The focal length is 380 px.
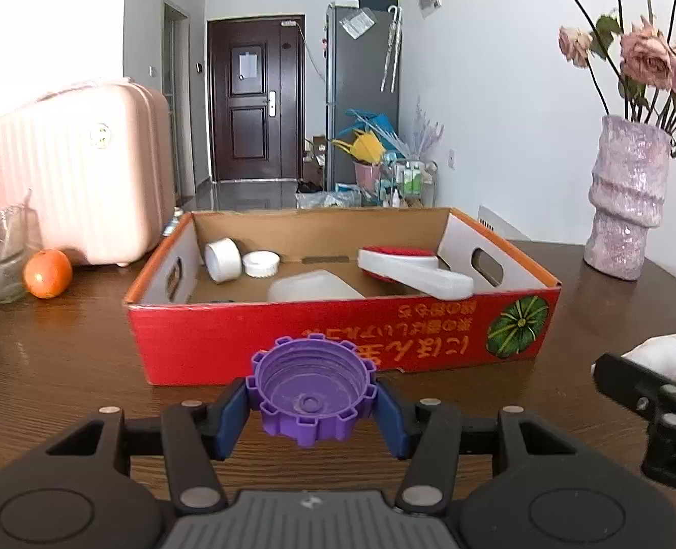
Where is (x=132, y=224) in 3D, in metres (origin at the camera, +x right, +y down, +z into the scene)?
(-0.245, -0.063, 0.408)

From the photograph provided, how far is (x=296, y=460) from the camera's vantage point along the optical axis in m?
0.20

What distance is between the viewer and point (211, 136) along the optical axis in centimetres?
430.6

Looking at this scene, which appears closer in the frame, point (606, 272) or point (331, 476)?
point (331, 476)

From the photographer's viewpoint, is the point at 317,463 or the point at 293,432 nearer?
the point at 293,432

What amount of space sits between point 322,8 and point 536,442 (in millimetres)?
4836

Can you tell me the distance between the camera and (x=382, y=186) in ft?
7.06

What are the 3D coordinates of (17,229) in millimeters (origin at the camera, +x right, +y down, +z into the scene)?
(-402, -64, 352)

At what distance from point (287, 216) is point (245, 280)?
0.09m

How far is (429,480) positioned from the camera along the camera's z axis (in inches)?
2.52

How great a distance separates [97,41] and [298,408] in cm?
294.2

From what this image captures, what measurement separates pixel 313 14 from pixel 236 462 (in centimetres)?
476.9

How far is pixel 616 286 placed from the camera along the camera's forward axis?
1.478ft

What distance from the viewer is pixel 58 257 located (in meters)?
0.36

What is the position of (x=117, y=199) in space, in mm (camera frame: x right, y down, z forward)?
(-258, -92, 390)

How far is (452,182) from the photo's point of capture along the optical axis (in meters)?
1.77

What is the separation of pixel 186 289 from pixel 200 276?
55mm

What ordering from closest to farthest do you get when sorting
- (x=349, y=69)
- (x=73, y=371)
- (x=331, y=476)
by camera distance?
(x=331, y=476) < (x=73, y=371) < (x=349, y=69)

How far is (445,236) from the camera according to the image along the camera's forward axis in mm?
475

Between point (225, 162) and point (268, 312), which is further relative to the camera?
point (225, 162)

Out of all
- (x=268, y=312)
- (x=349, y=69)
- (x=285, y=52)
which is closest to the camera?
(x=268, y=312)

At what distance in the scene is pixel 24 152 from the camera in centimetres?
33.7

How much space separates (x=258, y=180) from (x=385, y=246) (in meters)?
4.41
